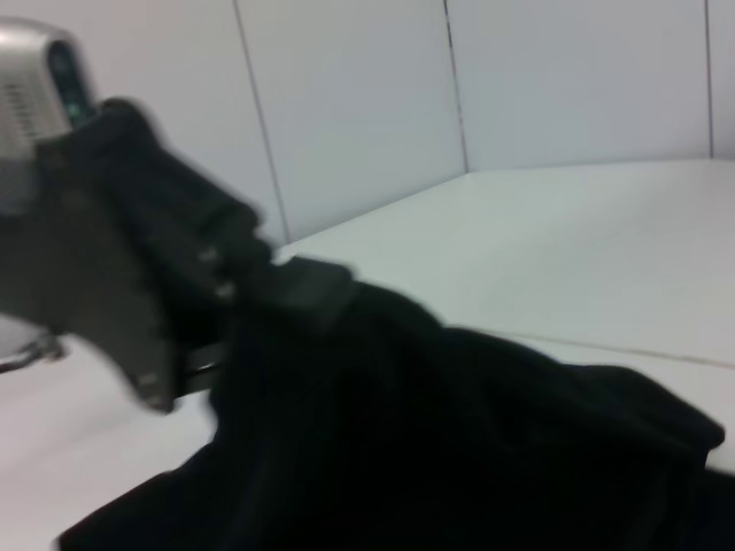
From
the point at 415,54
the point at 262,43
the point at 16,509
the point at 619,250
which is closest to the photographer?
the point at 16,509

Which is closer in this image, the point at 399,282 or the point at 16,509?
the point at 16,509

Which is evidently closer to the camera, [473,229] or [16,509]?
[16,509]

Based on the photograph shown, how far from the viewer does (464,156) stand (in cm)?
125.4

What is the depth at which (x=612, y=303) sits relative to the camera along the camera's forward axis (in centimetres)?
54.5

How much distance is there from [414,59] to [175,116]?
441 mm

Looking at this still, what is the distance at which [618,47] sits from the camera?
1.02 metres

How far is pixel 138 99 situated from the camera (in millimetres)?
847

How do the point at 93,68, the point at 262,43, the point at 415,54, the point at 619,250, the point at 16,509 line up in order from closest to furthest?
the point at 16,509, the point at 619,250, the point at 93,68, the point at 262,43, the point at 415,54

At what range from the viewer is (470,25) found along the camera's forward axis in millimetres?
1166

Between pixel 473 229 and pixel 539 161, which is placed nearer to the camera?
pixel 473 229

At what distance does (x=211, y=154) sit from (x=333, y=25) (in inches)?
11.11

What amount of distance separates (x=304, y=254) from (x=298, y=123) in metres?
0.21

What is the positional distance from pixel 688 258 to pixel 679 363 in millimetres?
210

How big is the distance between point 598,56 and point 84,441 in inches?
35.07

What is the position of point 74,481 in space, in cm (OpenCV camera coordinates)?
(-18.8, 12.8, 44.0)

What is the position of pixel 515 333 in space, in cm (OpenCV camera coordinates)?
(10.6, 4.3, 52.8)

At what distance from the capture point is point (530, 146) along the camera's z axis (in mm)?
1172

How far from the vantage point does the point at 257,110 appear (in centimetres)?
95.8

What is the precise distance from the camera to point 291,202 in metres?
1.01

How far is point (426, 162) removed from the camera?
1.19 meters

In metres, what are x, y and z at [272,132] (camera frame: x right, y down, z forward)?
(-0.143, -0.202, 0.977)

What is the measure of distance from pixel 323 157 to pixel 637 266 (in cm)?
55.2
